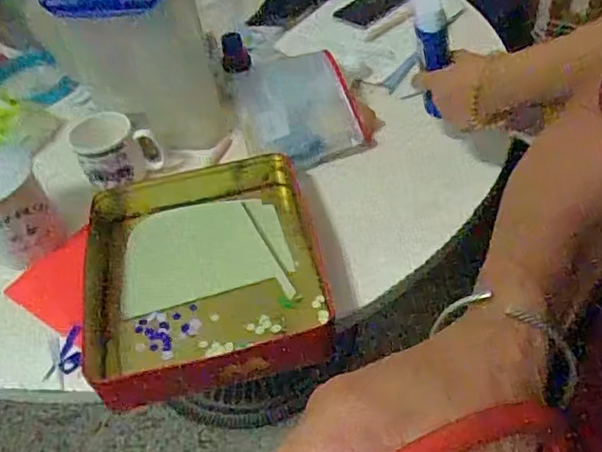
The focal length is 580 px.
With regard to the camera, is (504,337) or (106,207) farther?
(106,207)

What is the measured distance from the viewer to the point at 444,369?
21.4cm

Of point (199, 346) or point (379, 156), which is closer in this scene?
point (199, 346)

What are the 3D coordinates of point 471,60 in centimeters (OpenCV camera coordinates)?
(19.6, -19.0, 65.9)

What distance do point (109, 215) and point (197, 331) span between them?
0.631 ft

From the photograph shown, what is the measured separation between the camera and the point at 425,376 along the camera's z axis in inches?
8.39

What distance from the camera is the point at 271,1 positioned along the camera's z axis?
1.002 meters

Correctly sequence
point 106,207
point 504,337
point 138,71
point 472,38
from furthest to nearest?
point 472,38 → point 138,71 → point 106,207 → point 504,337

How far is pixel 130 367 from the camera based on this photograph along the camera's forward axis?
22.23 inches

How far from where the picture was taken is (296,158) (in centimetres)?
74.5

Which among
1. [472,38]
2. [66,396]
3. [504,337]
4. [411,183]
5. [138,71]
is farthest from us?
[472,38]

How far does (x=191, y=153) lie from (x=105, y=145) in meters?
0.117

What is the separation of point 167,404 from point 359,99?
47.9cm

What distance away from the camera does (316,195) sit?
738 mm

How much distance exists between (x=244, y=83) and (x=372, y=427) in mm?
724

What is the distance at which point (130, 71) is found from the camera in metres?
0.875

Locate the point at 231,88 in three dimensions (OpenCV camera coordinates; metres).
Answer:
(-0.104, -0.205, 0.864)

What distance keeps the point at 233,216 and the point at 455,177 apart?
0.955ft

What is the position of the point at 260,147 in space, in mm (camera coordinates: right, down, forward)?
(-53, -104, 762)

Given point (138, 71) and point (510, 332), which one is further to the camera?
point (138, 71)

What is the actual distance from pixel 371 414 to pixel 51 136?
727mm

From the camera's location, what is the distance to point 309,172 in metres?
0.743

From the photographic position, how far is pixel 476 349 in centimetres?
21.8
